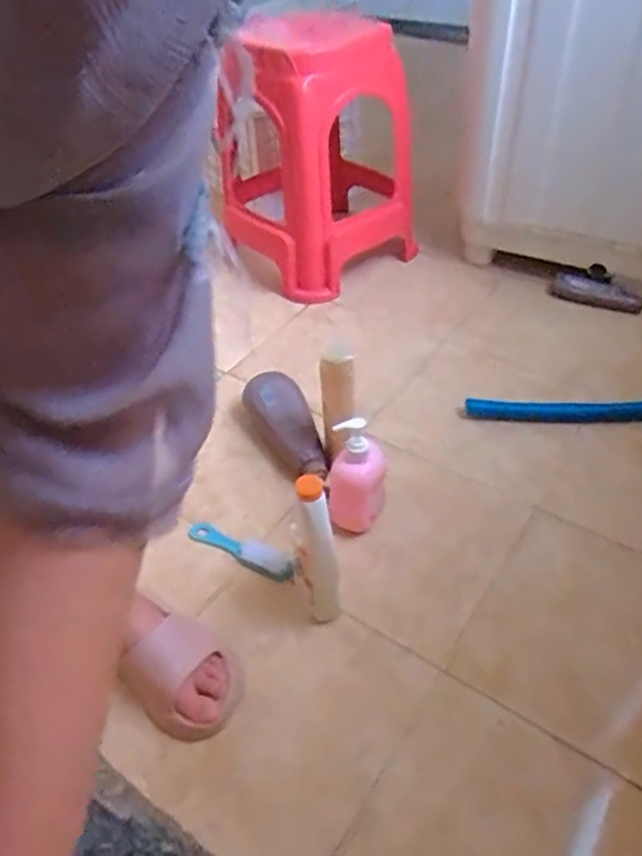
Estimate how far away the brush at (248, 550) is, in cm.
91.0
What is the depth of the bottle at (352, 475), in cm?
86.0
